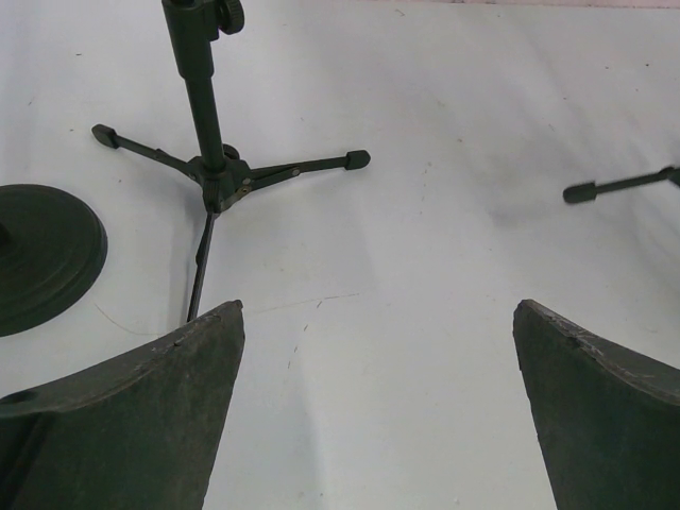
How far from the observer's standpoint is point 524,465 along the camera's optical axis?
10.18 inches

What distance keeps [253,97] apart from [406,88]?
0.492 ft

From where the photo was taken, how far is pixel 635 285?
33.7 cm

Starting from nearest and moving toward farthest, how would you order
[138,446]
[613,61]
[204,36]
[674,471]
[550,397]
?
[674,471] < [138,446] < [550,397] < [204,36] < [613,61]

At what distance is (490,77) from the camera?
479mm

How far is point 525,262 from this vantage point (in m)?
0.342

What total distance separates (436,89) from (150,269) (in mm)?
319

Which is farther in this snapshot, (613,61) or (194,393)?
(613,61)

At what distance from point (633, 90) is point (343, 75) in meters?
0.334

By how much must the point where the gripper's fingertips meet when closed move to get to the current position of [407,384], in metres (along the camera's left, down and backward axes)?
(-0.030, 0.062, -0.135)

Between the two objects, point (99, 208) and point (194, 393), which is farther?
point (99, 208)

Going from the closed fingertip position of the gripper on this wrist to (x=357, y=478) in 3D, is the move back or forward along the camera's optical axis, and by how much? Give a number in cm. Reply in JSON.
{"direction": "forward", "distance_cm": 10.2}

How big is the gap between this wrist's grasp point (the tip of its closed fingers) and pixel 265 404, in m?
0.151

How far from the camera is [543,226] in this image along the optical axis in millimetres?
364

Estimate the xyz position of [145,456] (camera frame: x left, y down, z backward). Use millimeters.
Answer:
(37, 39, -91)

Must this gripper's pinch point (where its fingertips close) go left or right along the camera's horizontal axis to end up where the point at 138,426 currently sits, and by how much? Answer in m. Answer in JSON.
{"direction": "left", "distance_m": 0.050}

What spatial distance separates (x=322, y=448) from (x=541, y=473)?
0.423 feet

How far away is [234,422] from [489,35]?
1.652ft

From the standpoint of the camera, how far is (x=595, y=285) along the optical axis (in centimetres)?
33.5

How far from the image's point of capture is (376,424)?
268 millimetres

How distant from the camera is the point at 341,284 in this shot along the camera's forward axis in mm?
321

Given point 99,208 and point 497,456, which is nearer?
point 497,456

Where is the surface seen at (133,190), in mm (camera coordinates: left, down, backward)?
(152, -48, -355)

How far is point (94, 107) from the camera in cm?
40.3

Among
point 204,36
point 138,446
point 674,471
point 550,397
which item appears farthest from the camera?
point 204,36

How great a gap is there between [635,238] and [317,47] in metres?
0.362

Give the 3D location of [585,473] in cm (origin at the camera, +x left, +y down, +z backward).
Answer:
(-5.3, 4.7, -9.4)
